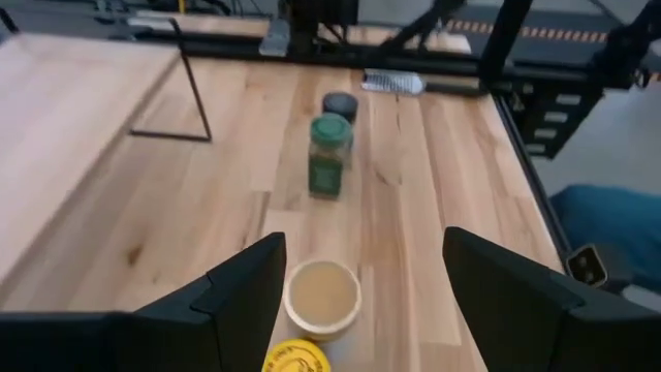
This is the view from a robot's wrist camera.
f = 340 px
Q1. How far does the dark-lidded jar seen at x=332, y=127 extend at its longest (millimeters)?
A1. Roughly 110 mm at its longest.

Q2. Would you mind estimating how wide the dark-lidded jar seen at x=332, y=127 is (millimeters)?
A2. About 45 mm, judging by the image.

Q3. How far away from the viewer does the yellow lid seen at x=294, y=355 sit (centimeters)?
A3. It's roughly 22.9 cm from the lens.

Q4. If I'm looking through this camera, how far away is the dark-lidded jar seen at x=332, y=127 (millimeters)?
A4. It's 374 mm away.

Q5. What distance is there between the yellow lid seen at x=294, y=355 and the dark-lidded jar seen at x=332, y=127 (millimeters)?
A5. Estimated: 235 mm.

